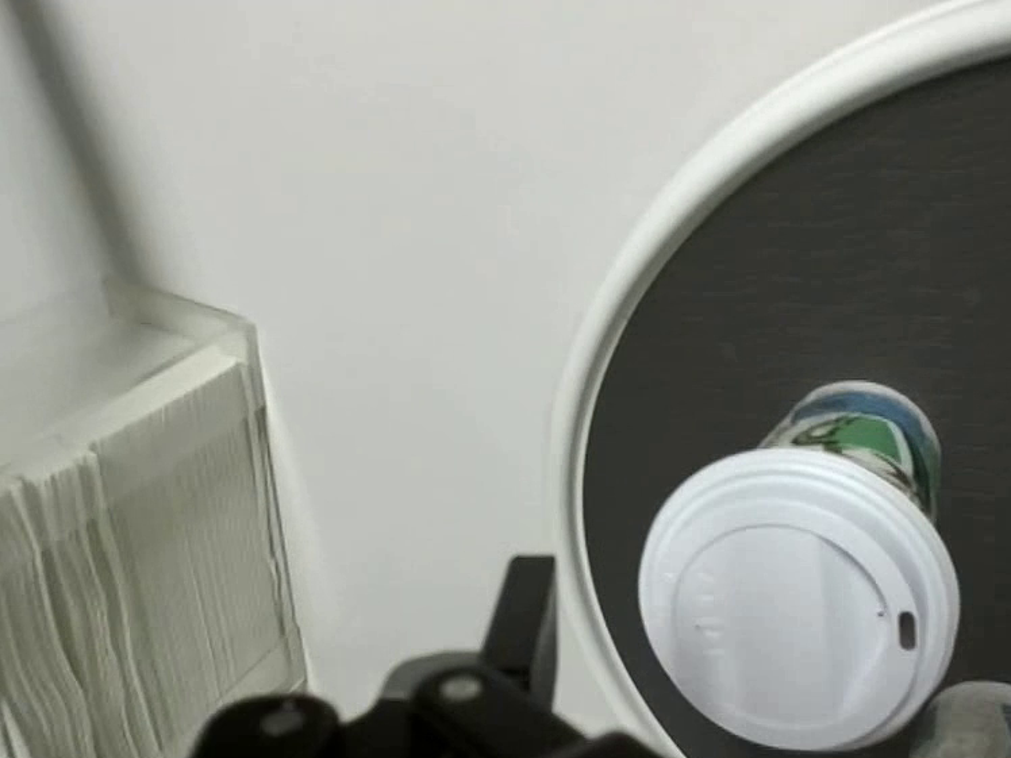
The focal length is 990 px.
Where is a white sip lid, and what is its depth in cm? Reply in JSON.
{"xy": [798, 576], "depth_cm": 26.6}
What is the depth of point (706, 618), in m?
0.279
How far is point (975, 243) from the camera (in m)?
0.323
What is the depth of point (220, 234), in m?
0.476
